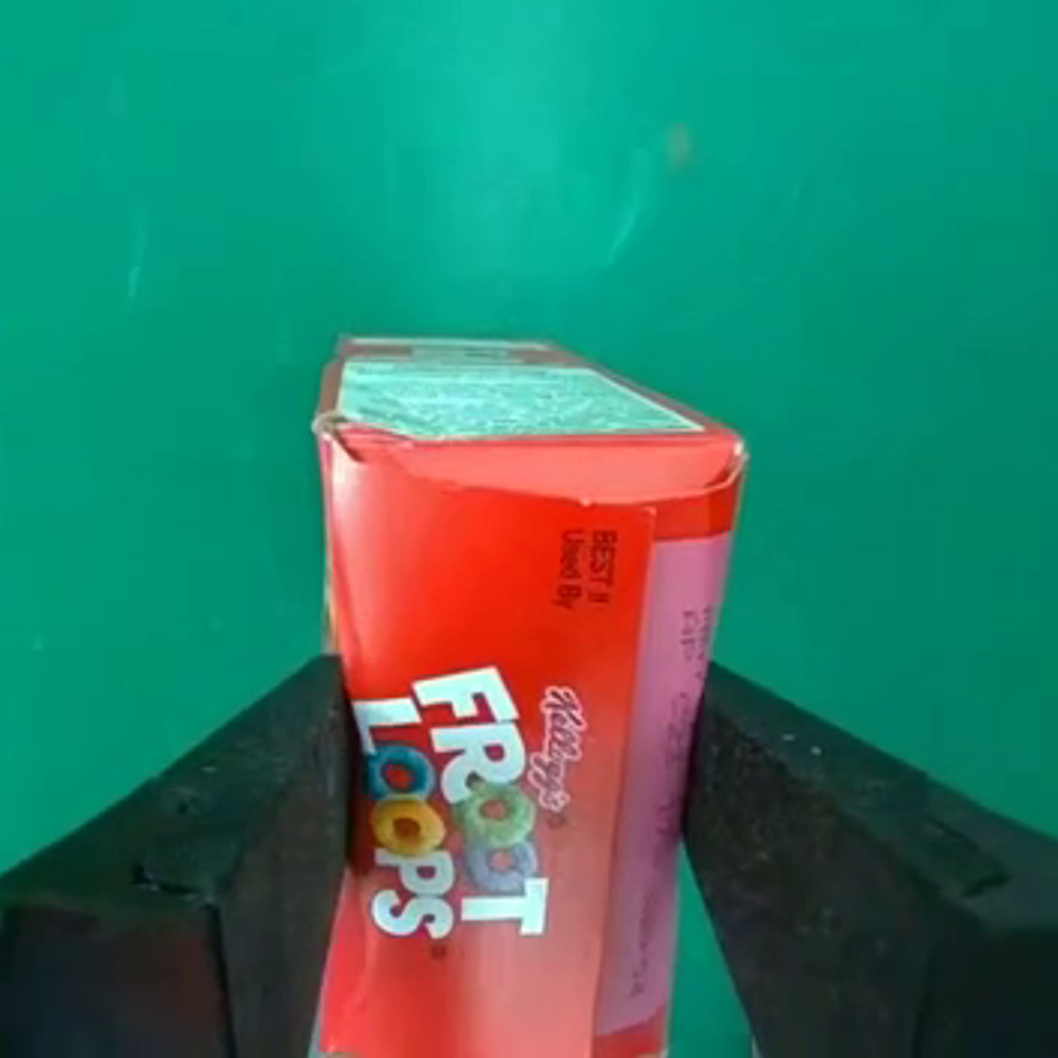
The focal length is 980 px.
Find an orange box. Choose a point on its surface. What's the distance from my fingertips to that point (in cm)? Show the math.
Where the fingertips would meet: at (515, 697), depth ≈ 11.0 cm
Orange box: at (531, 490), depth ≈ 8.6 cm
Ahead = object depth − fingertip depth = 8.6 − 11.0 = -2.4 cm
Right of the fingertips ≈ -0.1 cm
Down from the fingertips ≈ -2.2 cm
Total distance = √(ahead² + right² + down²) = √((-2.4)² + (-0.1)² + (-2.2)²) = 3.3 cm
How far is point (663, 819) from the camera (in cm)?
9.8
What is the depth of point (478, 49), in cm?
20.2
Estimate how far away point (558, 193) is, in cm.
21.0
